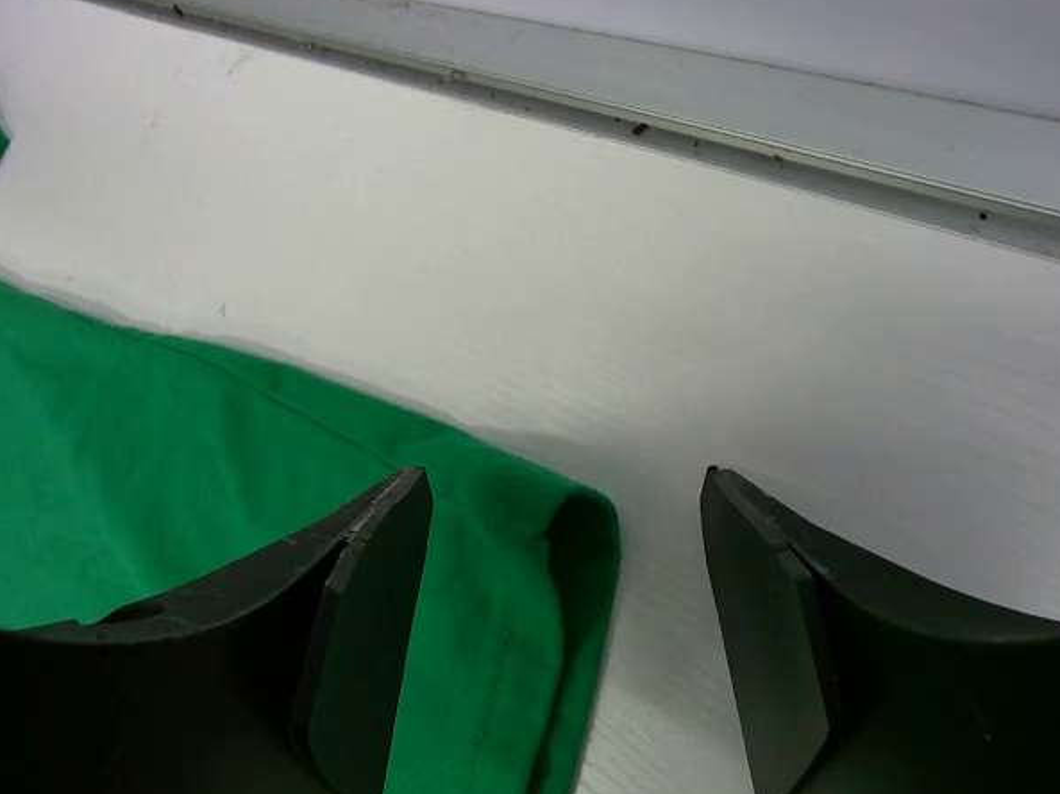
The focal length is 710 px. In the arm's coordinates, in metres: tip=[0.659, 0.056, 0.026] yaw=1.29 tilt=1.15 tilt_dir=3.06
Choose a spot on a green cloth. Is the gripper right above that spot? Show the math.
Green cloth: at (158, 458)
Where the gripper would land: (597, 492)
Offset right in the picture ≈ -0.156 m
Offset up in the picture ≈ 0.017 m
Picture right, in the arm's axes = (cos(yaw), sin(yaw)) = (cos(1.29), sin(1.29)) = (0.277, 0.961)
Picture up, in the arm's axes = (-sin(yaw), cos(yaw)) = (-0.961, 0.277)
Move = offset right × picture right + offset up × picture up = -0.156 × (0.277, 0.961) + 0.017 × (-0.961, 0.277) = (-0.060, -0.145) m
Goal = tip + move = (0.659, 0.056) + (-0.060, -0.145) = (0.599, -0.089) m
Length of the move = √((-0.060)² + (-0.145)²) = 0.157 m
Lined up (within 0.02 m)? 0.157 ≥ 0.02, so no
